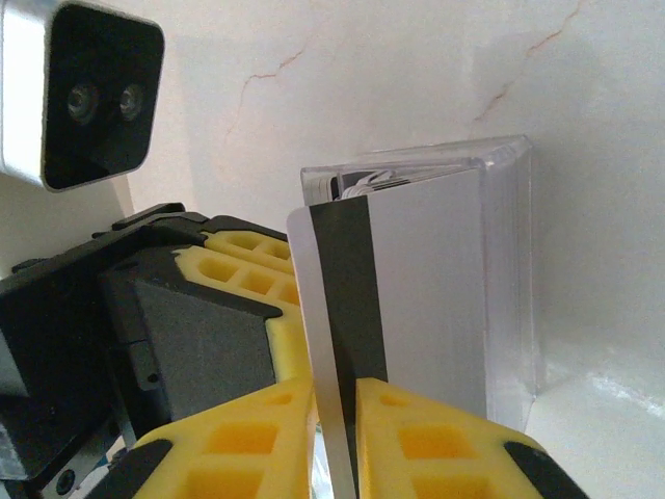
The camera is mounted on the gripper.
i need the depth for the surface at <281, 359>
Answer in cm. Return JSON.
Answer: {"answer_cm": 9.5}
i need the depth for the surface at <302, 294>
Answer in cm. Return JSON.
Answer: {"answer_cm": 7.8}
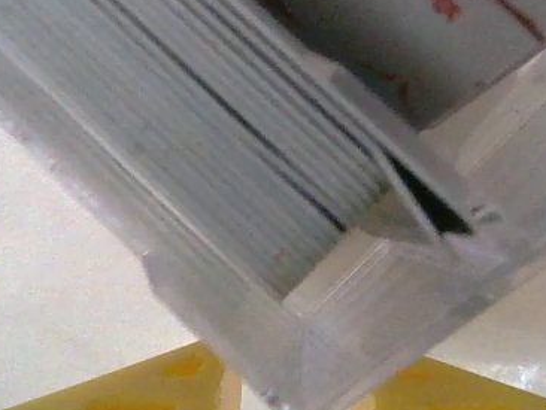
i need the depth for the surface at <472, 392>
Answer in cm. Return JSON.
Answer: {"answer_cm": 7.4}
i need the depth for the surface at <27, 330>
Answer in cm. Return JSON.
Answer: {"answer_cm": 13.7}
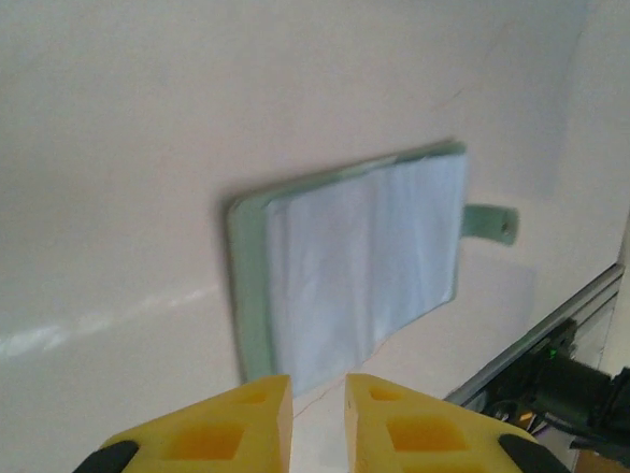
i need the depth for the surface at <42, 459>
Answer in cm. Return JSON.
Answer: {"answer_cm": 13.7}
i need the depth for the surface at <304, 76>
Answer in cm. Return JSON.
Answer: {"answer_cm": 16.9}
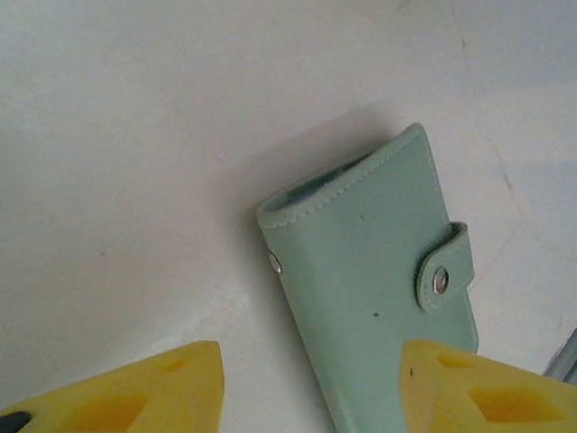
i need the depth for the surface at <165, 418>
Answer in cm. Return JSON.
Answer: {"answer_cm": 6.4}
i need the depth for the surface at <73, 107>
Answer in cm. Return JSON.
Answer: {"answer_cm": 11.0}
